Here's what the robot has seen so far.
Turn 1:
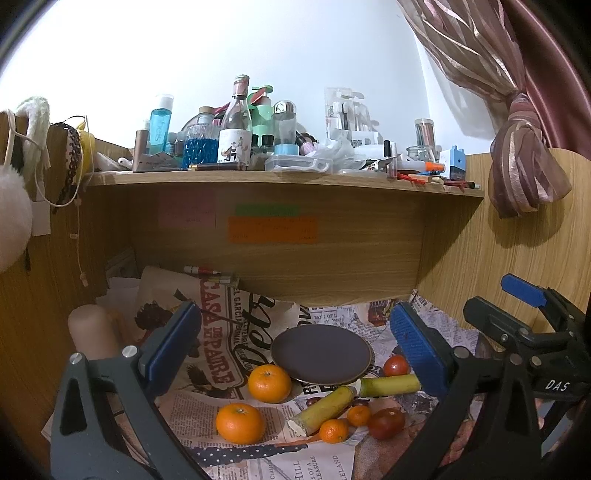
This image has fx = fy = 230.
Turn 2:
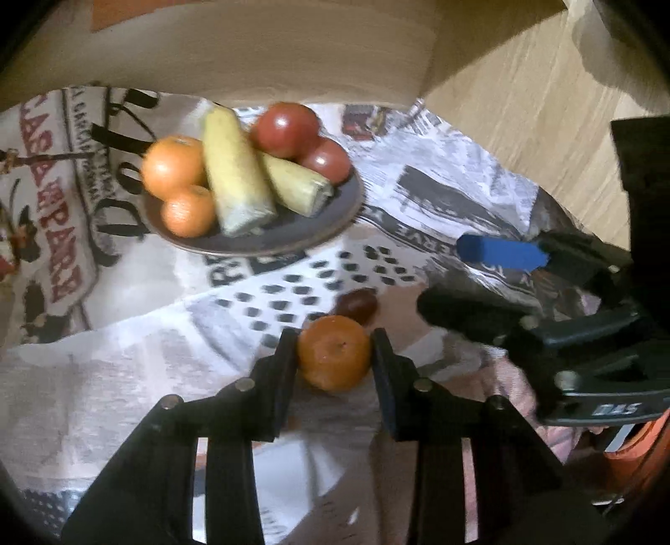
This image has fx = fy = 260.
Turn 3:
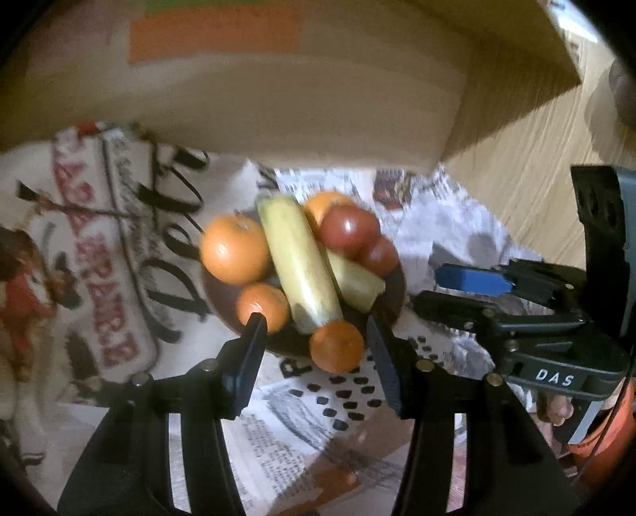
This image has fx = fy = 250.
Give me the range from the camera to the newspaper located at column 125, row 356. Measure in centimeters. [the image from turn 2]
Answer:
11 cm
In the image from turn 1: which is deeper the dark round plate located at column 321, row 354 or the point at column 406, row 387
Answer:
the dark round plate located at column 321, row 354
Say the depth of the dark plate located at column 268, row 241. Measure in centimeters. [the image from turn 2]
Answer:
17 cm
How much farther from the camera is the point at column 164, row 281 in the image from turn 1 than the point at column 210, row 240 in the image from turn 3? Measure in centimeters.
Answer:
19 cm
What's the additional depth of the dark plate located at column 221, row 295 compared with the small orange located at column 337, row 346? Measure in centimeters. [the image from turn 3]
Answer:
5 cm
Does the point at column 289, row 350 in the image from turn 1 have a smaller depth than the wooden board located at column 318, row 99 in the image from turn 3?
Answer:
no
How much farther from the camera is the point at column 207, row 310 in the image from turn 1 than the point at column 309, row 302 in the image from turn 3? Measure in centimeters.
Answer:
23 cm
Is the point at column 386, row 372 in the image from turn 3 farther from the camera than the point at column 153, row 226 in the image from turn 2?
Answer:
no
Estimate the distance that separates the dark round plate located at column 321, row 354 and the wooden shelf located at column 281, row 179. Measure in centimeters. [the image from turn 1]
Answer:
34 cm
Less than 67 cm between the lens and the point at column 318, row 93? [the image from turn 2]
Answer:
yes
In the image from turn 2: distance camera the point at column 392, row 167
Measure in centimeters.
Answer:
29 cm
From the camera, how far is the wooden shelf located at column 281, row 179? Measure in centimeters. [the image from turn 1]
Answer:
29 cm
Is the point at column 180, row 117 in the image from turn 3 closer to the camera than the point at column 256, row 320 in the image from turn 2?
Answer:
no
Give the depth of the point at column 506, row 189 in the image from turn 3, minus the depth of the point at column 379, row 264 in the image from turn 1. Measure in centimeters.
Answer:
-28 cm
